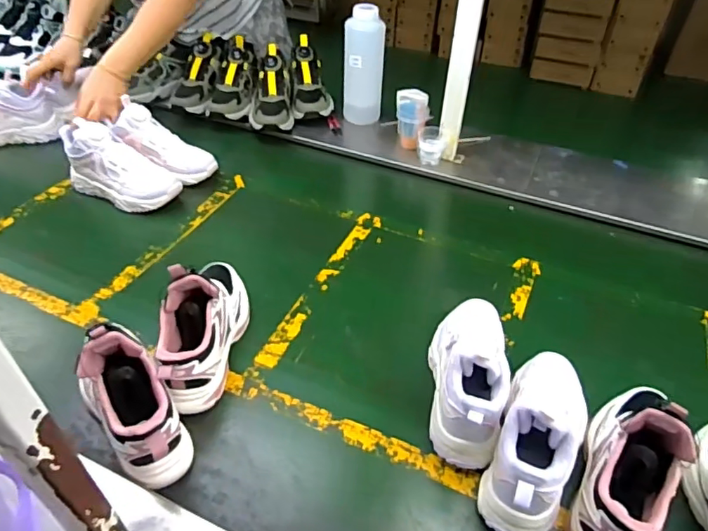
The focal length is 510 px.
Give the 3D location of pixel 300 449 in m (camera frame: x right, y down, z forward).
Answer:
(-0.066, 0.230, 0.644)

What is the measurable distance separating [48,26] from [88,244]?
927mm

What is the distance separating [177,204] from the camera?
1.085 meters

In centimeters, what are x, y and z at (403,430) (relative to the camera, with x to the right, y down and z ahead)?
(6.5, 21.5, 66.9)

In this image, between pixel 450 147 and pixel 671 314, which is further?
pixel 450 147

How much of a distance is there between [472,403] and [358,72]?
90.1 cm

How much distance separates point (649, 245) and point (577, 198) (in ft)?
0.584

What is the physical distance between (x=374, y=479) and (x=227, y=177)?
2.479 ft

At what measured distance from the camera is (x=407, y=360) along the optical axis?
0.760 m

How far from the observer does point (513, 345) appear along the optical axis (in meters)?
0.789

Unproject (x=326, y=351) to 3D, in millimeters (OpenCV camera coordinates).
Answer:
(-41, 130, 776)

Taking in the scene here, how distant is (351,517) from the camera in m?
0.590

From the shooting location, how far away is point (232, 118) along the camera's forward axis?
4.137 feet

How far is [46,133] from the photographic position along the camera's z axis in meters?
1.261

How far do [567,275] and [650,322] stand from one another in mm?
152

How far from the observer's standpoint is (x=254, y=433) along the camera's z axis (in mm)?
669

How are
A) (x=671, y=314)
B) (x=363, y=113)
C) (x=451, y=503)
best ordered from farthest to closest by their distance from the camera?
(x=363, y=113), (x=671, y=314), (x=451, y=503)

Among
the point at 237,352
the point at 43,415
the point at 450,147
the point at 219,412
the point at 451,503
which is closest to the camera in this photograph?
the point at 43,415

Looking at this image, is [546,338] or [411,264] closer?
[546,338]

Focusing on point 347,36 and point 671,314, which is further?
point 347,36

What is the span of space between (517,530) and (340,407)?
0.261 meters

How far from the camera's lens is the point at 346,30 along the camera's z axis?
1166mm

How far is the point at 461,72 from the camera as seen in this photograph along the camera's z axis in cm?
105.1
